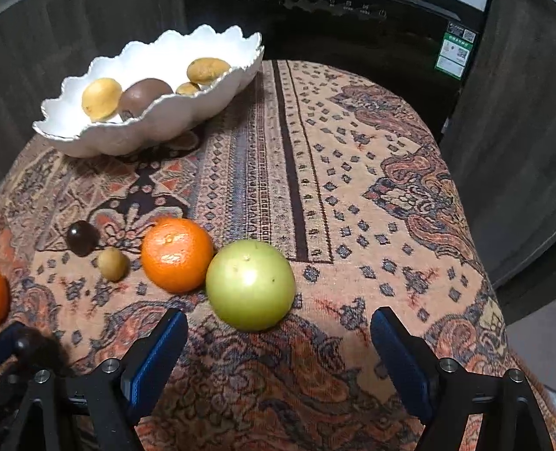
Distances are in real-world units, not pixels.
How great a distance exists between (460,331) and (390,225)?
0.095 metres

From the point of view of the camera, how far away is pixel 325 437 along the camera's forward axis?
108mm

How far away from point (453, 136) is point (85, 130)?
1.628ft

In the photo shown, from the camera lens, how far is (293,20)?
14.60 inches

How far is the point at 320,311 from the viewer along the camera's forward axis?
0.499 ft

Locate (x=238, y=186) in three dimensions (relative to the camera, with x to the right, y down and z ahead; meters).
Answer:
(-0.031, -0.032, 0.213)

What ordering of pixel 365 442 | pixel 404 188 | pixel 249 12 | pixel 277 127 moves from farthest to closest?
pixel 249 12 → pixel 277 127 → pixel 404 188 → pixel 365 442

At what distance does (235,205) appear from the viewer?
20.1 cm

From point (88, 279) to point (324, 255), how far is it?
175 millimetres

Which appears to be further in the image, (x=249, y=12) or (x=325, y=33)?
(x=249, y=12)

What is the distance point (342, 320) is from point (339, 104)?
0.246 metres

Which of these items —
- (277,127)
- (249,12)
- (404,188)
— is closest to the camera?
(404,188)

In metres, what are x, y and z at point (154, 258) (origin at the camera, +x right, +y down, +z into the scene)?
(-0.070, 0.018, 0.141)

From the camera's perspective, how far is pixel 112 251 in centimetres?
15.6

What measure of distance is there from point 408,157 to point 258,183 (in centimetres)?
14.9

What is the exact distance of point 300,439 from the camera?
108mm

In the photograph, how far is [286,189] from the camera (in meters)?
0.209

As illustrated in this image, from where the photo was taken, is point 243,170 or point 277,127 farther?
point 277,127

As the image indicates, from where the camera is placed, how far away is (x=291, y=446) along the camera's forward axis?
105 millimetres

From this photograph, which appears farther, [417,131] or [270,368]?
[417,131]

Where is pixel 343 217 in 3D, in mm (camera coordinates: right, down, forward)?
(48, -6, 192)

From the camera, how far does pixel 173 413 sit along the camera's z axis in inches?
4.45

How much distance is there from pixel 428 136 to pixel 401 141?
0.046 meters
